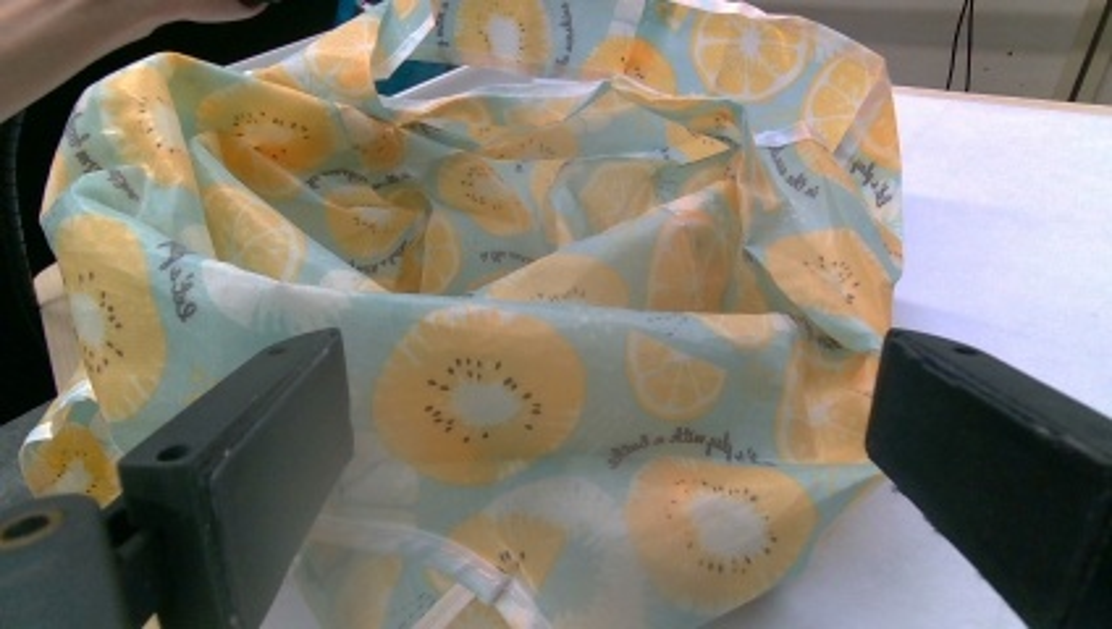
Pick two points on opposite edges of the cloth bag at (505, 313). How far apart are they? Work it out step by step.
Physical size ~ 24.0 cm
Edges: (74, 313), (887, 313)
Apparent size = 887 - 74 = 813 px
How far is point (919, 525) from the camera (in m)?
0.179
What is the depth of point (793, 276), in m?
0.194
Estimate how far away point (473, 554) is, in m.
0.150
